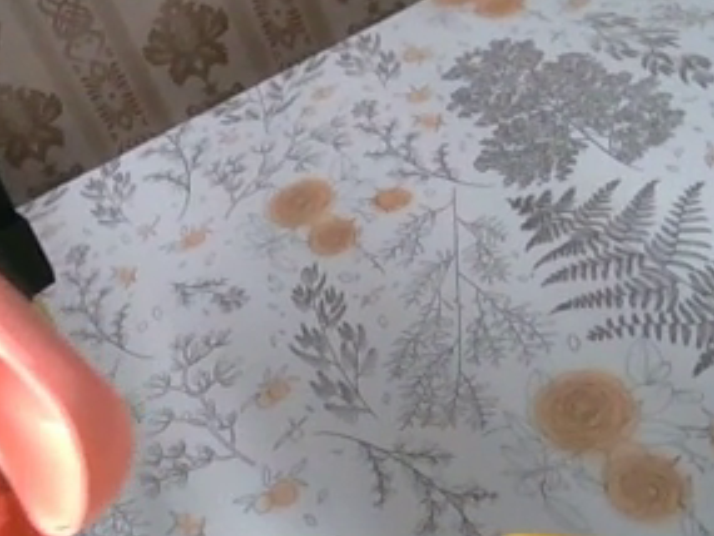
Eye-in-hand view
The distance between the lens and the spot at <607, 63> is 582 mm.
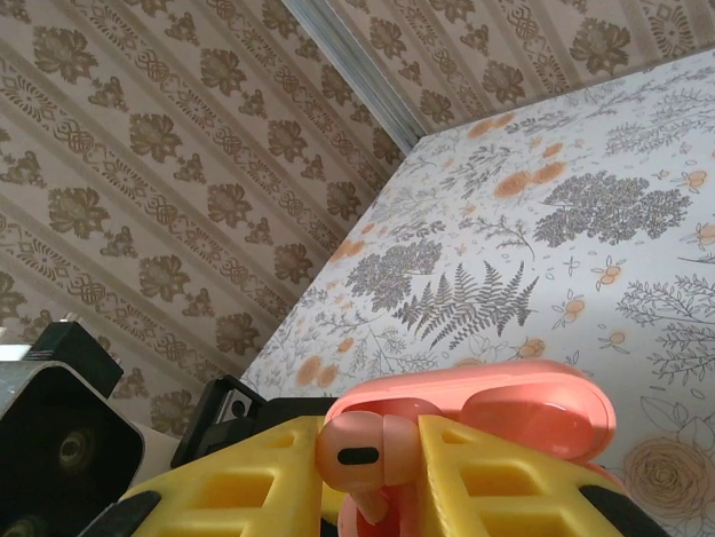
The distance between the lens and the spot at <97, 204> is 586 mm.
